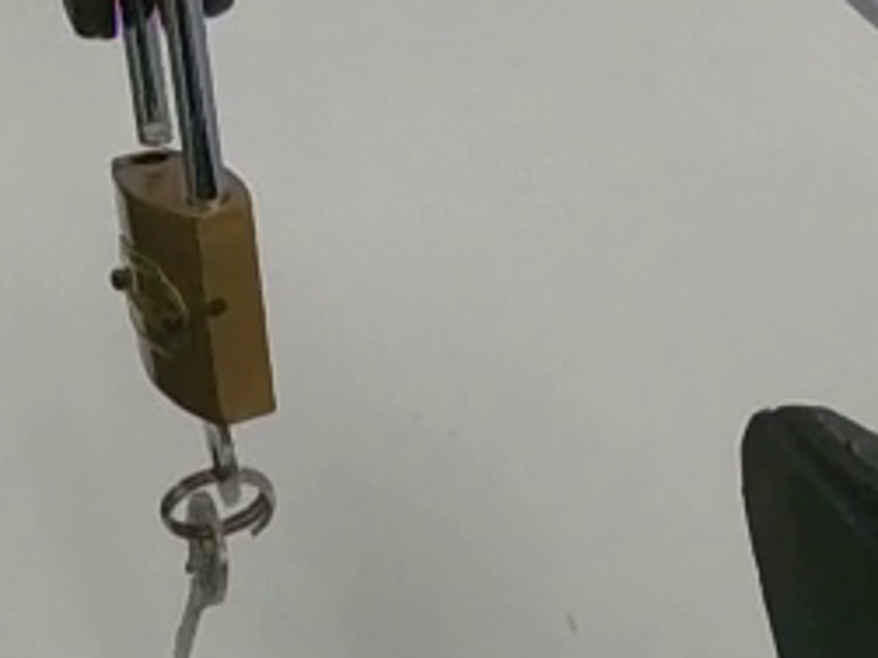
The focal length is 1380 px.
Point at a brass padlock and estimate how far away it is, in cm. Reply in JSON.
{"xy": [187, 278], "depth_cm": 14.7}
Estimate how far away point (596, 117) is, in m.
0.716
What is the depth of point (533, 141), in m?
0.693
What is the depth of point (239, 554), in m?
0.490
